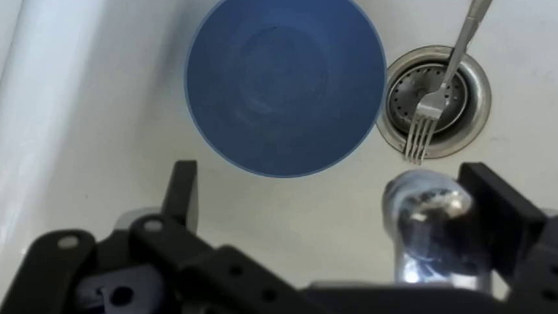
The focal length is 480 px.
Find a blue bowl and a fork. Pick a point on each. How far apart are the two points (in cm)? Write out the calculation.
Blue bowl: at (285, 75), depth ≈ 46.5 cm
Fork: at (467, 26), depth ≈ 45.3 cm
Offset in the image plane ≈ 17.8 cm
Depth offset = 46.5 − 45.3 = 1.2 cm
Distance = √(offset in the image plane² + depth offset²) = √(17.8² + 1.2²) = 17.8 cm
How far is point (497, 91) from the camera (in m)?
0.467
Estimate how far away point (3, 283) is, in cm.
31.3
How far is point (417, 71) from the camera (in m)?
0.472
